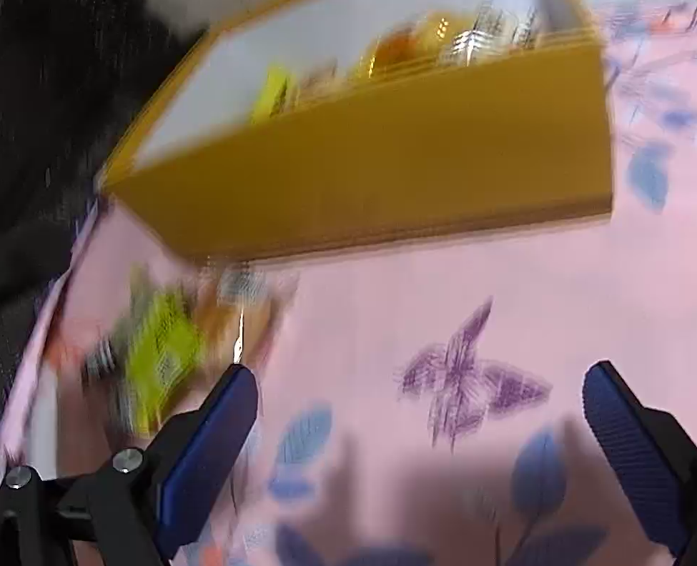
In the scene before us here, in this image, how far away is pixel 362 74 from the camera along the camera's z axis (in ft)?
1.152

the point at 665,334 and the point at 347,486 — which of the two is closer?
the point at 665,334

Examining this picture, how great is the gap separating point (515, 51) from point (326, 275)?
189mm

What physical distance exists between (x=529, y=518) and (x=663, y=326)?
0.111 m

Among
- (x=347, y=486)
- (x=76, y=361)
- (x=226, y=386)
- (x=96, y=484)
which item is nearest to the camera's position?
(x=96, y=484)

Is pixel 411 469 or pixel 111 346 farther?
pixel 111 346

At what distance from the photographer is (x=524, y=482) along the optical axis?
0.173 m

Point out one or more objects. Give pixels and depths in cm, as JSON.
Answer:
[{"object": "box", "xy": [371, 166], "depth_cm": 21.6}]

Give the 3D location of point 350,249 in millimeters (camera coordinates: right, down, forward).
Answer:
(1, -22, 288)

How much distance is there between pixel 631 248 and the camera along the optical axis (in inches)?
7.85

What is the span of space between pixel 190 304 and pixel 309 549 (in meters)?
0.192

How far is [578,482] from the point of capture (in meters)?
0.160

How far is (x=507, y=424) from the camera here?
191 mm

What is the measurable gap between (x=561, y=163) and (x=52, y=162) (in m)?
0.562

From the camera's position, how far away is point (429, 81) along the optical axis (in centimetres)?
16.3

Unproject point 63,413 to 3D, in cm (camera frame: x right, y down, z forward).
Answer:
(-27.5, 12.6, 34.1)

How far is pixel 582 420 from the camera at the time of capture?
0.568 feet

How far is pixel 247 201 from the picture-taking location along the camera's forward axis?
0.851ft
